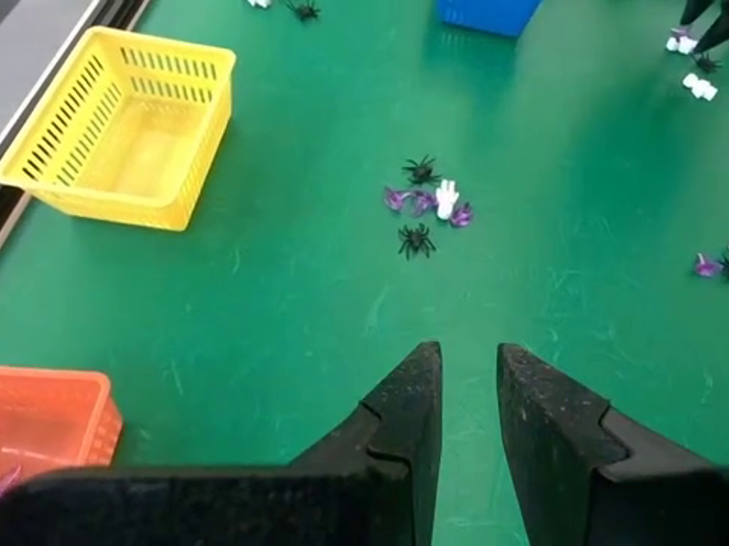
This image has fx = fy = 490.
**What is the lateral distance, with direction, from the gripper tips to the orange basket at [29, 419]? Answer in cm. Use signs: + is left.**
+25.3

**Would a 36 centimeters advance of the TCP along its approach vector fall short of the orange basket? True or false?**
false

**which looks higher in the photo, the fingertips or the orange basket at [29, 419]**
the fingertips

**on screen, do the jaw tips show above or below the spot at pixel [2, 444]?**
above

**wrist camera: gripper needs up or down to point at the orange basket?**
down

